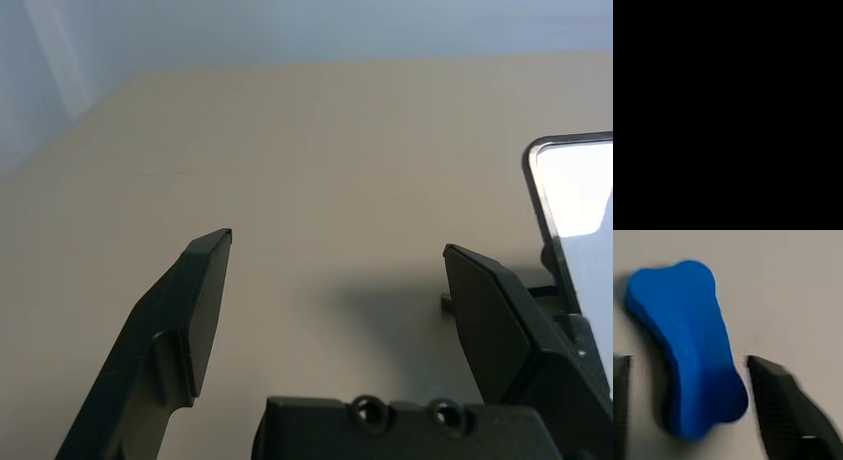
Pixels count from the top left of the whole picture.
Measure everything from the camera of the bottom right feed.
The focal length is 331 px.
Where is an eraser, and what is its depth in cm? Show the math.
Position in the image: (688, 349)
Edge pixels: (662, 267), (708, 431)
Size in pixels = √((708 - 662)² + (431 - 267)²) = 170 px
Real size ≈ 7.7 cm
Depth = focal length · real size / size in pixels = 331 · 7.7 / 170 = 15.0 cm
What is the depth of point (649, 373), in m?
0.157
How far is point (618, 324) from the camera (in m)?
0.151
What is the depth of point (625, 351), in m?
0.150
